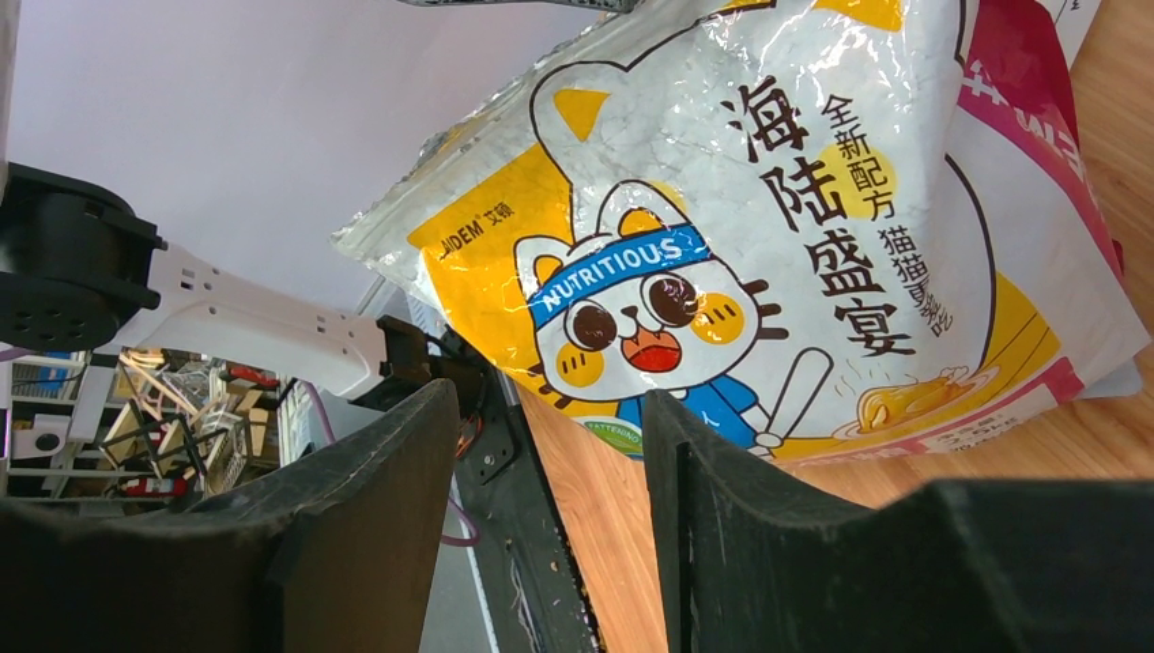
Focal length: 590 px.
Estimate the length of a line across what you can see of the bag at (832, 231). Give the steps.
Real span ~ 31.8 cm
Edges: (339, 231), (1107, 231)
Apparent span = 1107 - 339 = 768 px
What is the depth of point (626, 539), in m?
0.47
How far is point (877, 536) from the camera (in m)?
0.04
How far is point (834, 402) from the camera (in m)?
0.23
